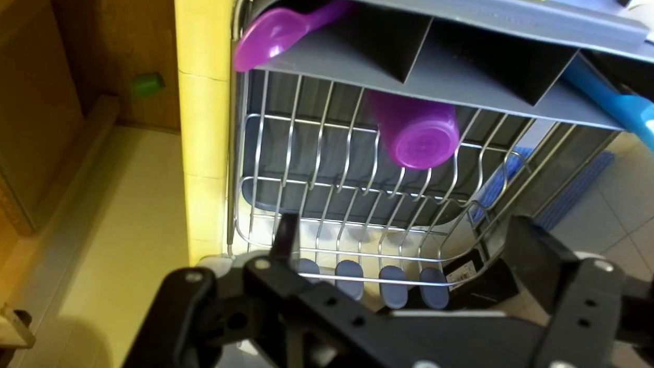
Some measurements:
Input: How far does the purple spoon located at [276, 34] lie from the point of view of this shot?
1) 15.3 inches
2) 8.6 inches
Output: 2) 8.6 inches
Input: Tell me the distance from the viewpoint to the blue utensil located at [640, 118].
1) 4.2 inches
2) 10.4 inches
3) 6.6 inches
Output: 2) 10.4 inches
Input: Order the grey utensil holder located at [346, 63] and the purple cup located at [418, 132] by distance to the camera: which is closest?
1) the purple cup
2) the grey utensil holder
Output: 2) the grey utensil holder
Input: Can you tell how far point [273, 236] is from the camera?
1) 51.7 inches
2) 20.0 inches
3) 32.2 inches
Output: 2) 20.0 inches
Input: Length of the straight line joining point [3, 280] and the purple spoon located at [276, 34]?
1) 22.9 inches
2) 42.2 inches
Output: 2) 42.2 inches
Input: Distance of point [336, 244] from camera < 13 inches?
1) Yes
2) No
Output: 2) No
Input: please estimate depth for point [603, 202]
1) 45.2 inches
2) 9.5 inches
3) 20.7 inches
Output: 3) 20.7 inches
